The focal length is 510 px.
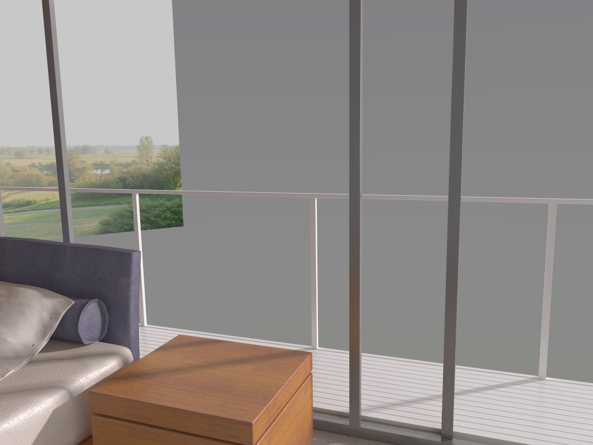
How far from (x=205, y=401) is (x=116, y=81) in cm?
2159

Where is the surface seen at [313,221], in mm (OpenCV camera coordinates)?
(106, -5, 3191)

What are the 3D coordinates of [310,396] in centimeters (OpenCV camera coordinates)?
(5, 70, 207)

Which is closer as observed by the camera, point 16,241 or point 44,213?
point 16,241

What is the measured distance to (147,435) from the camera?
1709 mm

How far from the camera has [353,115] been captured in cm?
223

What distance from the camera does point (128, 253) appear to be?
7.41 ft

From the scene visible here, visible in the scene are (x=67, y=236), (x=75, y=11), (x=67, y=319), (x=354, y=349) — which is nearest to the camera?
(x=67, y=319)

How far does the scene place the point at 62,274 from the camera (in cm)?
237

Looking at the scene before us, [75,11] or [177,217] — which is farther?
[177,217]

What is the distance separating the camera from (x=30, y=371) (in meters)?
1.92

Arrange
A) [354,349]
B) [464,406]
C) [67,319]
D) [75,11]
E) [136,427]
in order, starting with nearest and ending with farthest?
[136,427] → [67,319] → [354,349] → [464,406] → [75,11]

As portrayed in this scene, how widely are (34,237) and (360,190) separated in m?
20.9

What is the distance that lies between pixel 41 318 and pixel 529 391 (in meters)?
2.42

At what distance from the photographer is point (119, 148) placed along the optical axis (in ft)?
70.5

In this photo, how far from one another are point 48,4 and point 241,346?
2.10 m

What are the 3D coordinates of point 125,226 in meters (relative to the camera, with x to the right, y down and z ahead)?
(-7.31, 0.16, 22.01)

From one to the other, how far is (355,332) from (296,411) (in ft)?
1.86

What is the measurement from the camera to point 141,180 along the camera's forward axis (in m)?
22.1

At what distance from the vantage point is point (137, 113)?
21.6 metres

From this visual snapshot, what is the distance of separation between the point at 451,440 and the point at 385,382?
580 millimetres

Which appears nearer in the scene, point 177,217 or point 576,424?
point 576,424

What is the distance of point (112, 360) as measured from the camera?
2040 millimetres
